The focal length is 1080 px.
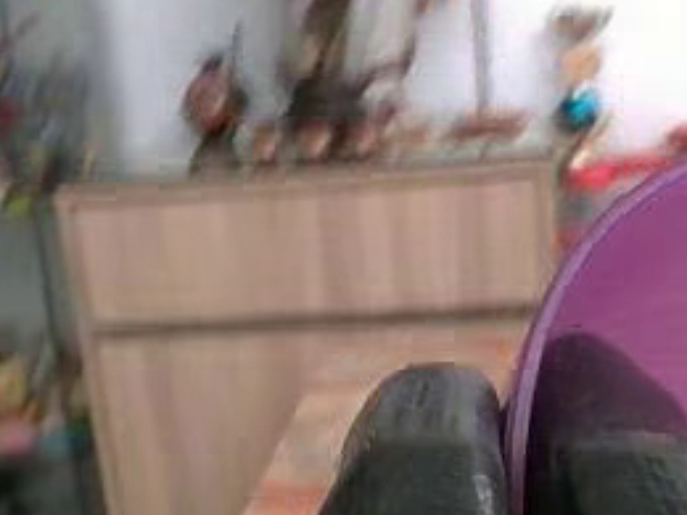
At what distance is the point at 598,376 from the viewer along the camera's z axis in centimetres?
8.6

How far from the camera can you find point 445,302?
3.656ft

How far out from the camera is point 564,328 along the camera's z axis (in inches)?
4.13

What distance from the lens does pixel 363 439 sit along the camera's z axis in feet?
0.263

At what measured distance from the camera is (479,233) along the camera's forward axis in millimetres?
1093

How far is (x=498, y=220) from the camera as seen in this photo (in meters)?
1.088

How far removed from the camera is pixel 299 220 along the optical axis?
3.675 ft

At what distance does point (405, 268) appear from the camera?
111.3 cm
